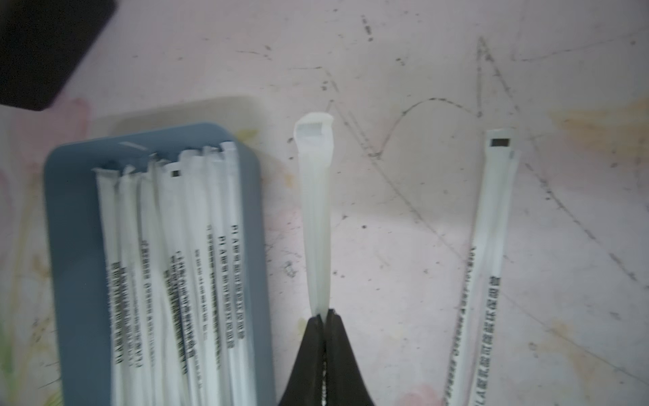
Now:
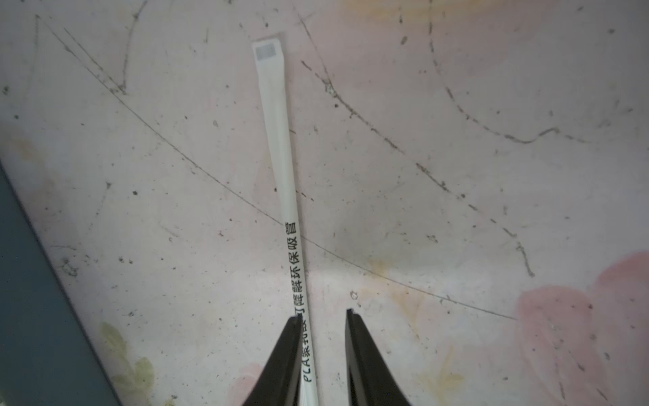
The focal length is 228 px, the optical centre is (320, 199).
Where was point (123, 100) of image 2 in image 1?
[376, 163]
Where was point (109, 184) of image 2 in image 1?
[344, 216]
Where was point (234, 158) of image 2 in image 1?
[453, 219]
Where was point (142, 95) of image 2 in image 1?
[391, 162]
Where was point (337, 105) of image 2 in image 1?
[548, 198]
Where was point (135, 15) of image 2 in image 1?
[404, 112]
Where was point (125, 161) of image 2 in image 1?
[363, 203]
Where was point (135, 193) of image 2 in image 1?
[364, 227]
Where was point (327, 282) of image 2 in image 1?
[510, 330]
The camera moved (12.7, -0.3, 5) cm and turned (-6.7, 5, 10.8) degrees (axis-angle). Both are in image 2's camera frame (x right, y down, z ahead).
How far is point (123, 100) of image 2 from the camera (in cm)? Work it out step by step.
Same point in image 1: (376, 163)
Lens distortion: small
Without the rotation = (376, 163) rotated by (6.7, -5, -10.8) degrees = (346, 128)
Disparity in x = 346 − 123 = 223 px
Pixels from centre = 346 − 320 = 26 px
Depth = (focal length × move right − pixels from centre × move ahead) / disparity = (228 × 12.7 − 26 × 5) / 223 = (2895.6 − 130) / 223 = 2765.6 / 223 = 12.4 cm
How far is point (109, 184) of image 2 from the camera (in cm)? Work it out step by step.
Same point in image 1: (344, 216)
Lens distortion: small
Without the rotation = (344, 216) rotated by (6.7, -5, -10.8) degrees = (324, 187)
Disparity in x = 324 − 109 = 215 px
Pixels from centre = 324 − 320 = 4 px
Depth = (focal length × move right − pixels from centre × move ahead) / disparity = (228 × 12.7 − 4 × 5) / 215 = (2895.6 − 20) / 215 = 2875.6 / 215 = 13.4 cm
